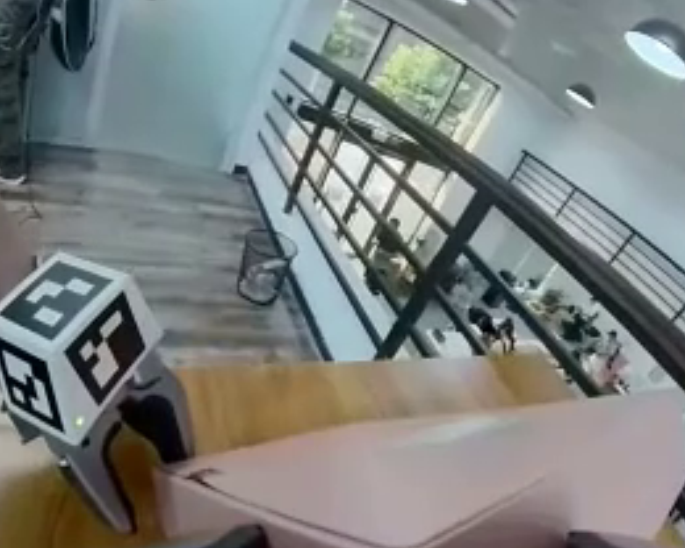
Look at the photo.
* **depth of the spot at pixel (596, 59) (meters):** 5.02
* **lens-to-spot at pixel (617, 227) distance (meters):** 5.60
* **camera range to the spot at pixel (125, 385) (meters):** 0.26
